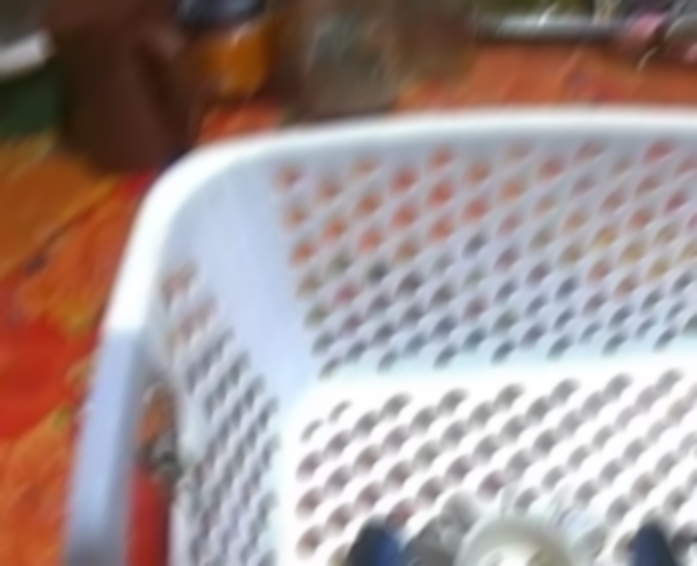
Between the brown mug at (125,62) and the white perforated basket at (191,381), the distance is 237 millimeters.
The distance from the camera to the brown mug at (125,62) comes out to 344 millimeters.
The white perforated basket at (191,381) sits 184 millimeters from the camera.
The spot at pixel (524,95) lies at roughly 408 millimeters from the camera.
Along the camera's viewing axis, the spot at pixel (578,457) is 230 millimeters out.
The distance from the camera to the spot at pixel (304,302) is 232 millimeters.
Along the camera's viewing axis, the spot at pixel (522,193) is 203 millimeters out.
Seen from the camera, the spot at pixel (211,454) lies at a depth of 186 millimeters.
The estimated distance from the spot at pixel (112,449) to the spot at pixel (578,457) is 174 millimeters.
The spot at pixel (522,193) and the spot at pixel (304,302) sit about 84 millimeters from each other.
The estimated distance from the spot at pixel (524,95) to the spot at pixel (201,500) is 337 millimeters.
